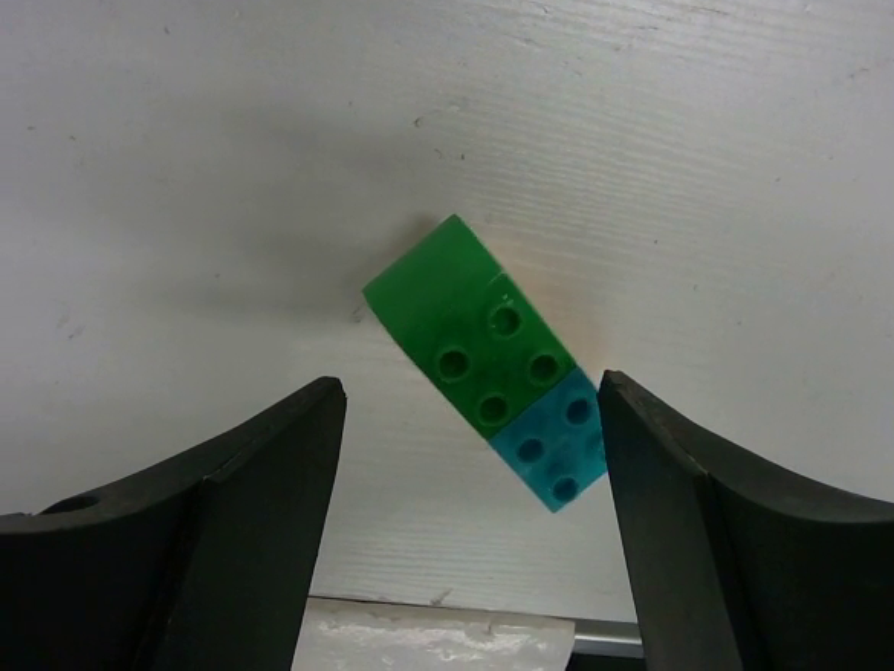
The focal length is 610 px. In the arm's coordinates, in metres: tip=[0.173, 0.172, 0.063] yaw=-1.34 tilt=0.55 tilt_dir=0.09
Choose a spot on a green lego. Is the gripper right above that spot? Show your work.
Green lego: pixel (447, 303)
Where the gripper would land: (470, 385)
Gap right in the image ≈ -0.005 m
Gap up in the image ≈ 0.021 m
Image right, in the arm's axes = (cos(yaw), sin(yaw)) = (cos(-1.34), sin(-1.34)) = (0.229, -0.973)
Image up, in the arm's axes = (-sin(yaw), cos(yaw)) = (0.973, 0.229)
Move = gap right × image right + gap up × image up = -0.005 × (0.229, -0.973) + 0.021 × (0.973, 0.229) = (0.019, 0.010) m
New position = tip + move = (0.173, 0.172) + (0.019, 0.010) = (0.192, 0.182) m
Length of the move = √(0.019² + 0.010²) = 0.021 m
Lined up (within 0.02 m)? 0.021 ≥ 0.02, so no
